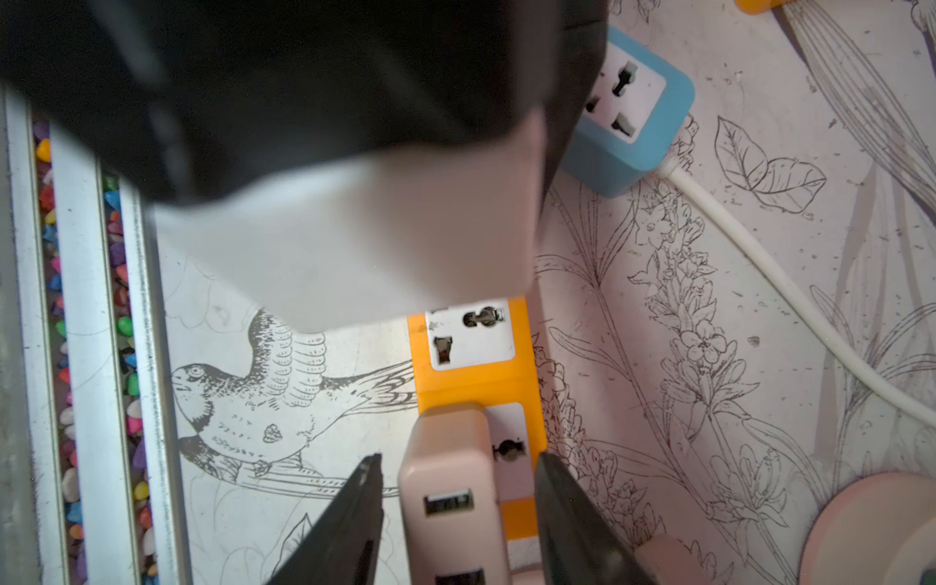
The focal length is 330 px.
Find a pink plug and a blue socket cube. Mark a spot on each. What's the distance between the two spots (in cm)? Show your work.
Pink plug: pixel (444, 481), depth ≈ 8.1 cm
Blue socket cube: pixel (627, 110), depth ≈ 14.4 cm
Difference in the image plane ≈ 14.0 cm
Depth difference = 14.4 - 8.1 = 6.3 cm
Distance = √(difference in the image plane² + depth difference²) = √(14.0² + 6.3²) = 15.4 cm
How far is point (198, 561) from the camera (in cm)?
15.0
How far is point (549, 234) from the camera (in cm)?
17.0
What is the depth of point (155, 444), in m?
0.153
